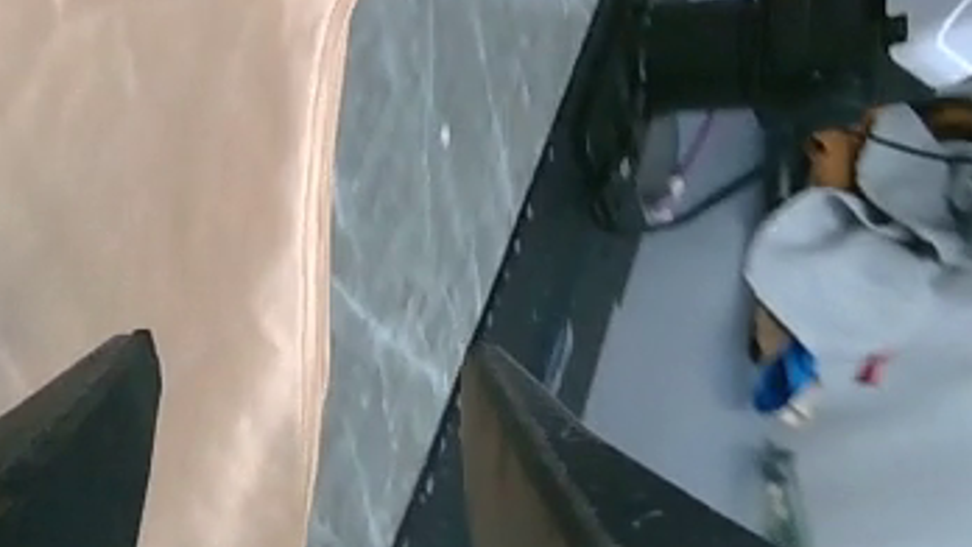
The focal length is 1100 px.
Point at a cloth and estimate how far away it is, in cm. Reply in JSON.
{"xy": [850, 266], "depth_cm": 87.8}
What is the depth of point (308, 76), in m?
0.348
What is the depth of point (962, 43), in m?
0.481
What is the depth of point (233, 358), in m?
0.320
